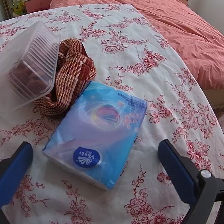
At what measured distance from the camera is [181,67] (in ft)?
0.581

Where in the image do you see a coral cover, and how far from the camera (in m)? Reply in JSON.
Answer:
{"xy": [182, 22], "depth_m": 0.886}

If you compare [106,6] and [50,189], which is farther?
[106,6]

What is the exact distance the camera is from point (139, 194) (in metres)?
0.098

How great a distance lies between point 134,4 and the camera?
3.310 ft

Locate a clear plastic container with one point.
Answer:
[24, 73]

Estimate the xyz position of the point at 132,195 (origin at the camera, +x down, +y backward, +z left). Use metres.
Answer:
(0.061, -0.098, -0.017)

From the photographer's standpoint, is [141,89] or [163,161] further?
[141,89]

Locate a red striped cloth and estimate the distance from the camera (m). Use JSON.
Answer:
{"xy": [70, 80], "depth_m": 0.115}

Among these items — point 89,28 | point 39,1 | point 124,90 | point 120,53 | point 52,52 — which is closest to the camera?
point 52,52

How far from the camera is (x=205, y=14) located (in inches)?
77.88

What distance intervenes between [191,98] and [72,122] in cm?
12.8

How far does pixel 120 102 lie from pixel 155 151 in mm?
50

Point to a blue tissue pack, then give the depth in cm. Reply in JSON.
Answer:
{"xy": [97, 131], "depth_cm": 9.9}

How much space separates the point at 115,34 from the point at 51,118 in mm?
160

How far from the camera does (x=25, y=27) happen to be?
220 mm

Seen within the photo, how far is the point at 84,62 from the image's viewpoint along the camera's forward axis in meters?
0.127

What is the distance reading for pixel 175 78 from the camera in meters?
0.165

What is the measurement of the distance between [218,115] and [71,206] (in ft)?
4.394

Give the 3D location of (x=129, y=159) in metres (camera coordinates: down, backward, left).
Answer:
(0.037, -0.113, -0.015)

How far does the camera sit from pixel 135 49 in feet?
0.617
